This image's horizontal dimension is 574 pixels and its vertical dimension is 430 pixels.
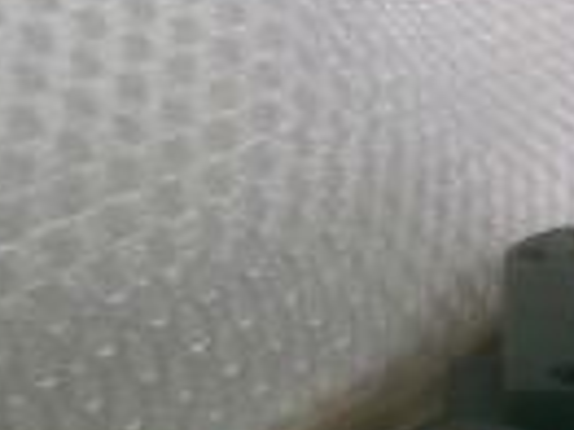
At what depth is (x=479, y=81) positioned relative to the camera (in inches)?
5.63

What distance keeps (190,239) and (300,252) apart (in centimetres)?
1.5

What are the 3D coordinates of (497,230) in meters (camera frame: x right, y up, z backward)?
(0.029, -0.002, -0.131)

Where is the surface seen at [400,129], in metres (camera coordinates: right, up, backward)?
(0.016, 0.012, -0.132)

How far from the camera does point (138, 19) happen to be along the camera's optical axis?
0.372 feet

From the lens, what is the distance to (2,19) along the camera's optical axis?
0.106 metres

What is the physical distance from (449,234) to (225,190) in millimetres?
29

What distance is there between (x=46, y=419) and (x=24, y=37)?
0.039 m

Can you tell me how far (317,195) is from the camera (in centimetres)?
12.4

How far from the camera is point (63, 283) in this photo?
10.6 cm

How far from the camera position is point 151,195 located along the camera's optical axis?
11.2 centimetres

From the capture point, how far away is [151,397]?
0.366 feet

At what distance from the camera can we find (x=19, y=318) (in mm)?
104

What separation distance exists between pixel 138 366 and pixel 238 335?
0.042 feet

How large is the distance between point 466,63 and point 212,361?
0.195 feet

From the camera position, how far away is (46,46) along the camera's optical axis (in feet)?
0.354

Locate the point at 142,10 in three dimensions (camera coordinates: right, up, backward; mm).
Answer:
(-15, 23, -114)
